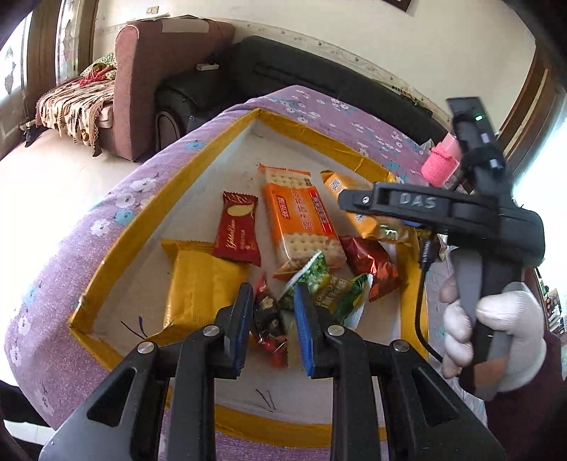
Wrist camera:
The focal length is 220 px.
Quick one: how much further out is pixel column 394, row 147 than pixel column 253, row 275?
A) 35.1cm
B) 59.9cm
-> A)
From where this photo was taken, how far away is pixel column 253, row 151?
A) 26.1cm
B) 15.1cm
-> A)
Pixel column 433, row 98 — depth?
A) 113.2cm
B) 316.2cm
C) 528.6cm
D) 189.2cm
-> A)
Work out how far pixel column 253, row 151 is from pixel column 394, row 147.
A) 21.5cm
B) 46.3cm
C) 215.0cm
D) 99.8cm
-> B)
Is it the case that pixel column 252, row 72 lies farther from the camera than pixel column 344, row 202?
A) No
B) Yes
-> B)
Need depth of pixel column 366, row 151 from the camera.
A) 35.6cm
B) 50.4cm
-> A)
